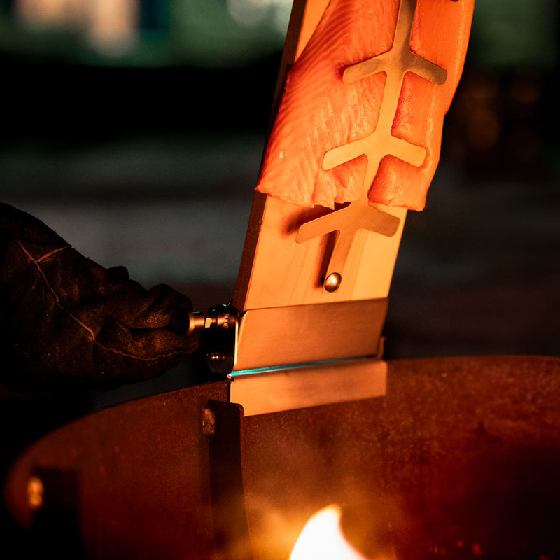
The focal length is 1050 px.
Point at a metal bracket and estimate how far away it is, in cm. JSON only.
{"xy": [289, 334], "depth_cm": 92.7}
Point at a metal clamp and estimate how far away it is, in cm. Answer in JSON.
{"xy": [218, 336], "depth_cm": 90.4}
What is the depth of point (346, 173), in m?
0.89
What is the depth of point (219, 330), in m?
0.90
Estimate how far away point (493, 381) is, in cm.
105.8
